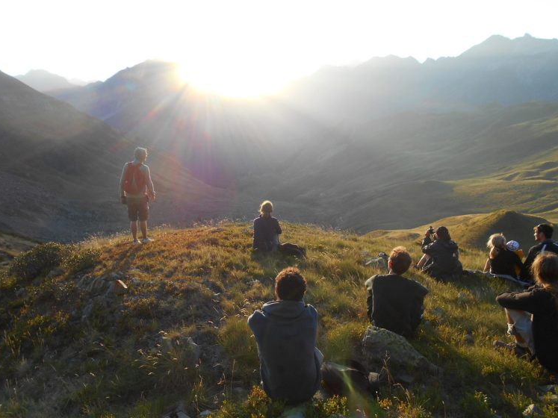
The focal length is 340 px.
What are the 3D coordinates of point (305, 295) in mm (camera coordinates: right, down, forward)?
(575, 1924, 7611)

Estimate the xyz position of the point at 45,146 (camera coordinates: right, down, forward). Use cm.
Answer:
(-4185, -1114, 6121)

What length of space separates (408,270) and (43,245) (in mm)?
10243

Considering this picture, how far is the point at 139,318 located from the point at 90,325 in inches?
34.8

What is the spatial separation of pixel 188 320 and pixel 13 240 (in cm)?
2059

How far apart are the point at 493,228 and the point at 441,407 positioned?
23.6 m

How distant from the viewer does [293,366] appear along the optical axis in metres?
4.33

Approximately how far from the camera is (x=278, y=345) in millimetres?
4328

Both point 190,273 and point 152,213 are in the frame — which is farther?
point 152,213

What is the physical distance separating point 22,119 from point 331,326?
80776 millimetres

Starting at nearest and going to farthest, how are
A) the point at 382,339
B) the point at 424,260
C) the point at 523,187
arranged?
the point at 382,339, the point at 424,260, the point at 523,187

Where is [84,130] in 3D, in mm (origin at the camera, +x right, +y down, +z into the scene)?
(-41857, -16796, 73776)

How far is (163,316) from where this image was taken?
671 centimetres

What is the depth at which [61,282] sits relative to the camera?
8.17m

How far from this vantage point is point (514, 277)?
8920 millimetres

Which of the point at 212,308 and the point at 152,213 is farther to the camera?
the point at 152,213

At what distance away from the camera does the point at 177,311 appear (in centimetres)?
684

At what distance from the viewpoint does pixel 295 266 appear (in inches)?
378

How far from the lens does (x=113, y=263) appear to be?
360 inches

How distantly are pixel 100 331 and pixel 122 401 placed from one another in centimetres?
184

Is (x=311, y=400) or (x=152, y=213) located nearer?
(x=311, y=400)

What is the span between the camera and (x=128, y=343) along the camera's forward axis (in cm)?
591

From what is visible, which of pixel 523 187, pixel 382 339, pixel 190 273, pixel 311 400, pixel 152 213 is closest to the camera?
pixel 311 400
